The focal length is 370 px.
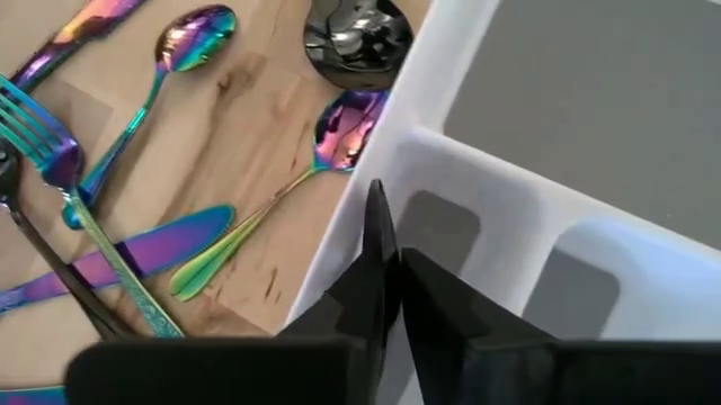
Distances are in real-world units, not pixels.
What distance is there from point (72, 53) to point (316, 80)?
13.4cm

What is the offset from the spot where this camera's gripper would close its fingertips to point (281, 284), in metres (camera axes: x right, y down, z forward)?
(-0.046, 0.020, 0.060)

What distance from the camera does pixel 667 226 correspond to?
0.486ft

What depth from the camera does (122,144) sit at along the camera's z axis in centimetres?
18.5

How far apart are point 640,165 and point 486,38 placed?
8.5 centimetres

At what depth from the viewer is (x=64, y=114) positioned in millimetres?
190

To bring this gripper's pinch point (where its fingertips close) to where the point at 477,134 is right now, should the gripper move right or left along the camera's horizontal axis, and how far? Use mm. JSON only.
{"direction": "right", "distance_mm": 42}

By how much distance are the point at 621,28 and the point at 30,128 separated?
0.945 ft

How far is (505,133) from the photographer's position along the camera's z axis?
0.528 feet

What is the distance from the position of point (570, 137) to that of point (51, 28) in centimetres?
26.6

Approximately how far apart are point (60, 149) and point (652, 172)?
278 mm

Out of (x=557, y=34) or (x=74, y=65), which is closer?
(x=557, y=34)

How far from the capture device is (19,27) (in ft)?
0.647

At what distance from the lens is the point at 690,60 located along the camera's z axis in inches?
5.97

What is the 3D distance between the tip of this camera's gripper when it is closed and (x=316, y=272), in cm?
3.3

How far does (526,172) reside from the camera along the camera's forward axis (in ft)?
0.406

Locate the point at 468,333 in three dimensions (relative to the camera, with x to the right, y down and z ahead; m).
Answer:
(0.018, 0.022, 0.061)

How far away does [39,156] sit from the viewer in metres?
0.189

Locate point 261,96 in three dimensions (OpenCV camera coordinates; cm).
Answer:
(-4.6, -5.1, 17.7)

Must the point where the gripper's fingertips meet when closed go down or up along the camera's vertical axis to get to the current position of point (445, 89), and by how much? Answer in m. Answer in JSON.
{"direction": "up", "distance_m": 0.068}

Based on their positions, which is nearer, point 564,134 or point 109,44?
point 564,134

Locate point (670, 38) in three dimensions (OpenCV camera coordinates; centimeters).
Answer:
(13.2, -6.8, 15.3)

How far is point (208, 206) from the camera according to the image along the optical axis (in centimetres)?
17.7

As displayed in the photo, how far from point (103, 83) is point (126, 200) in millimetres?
63

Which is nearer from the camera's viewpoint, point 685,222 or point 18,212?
point 685,222
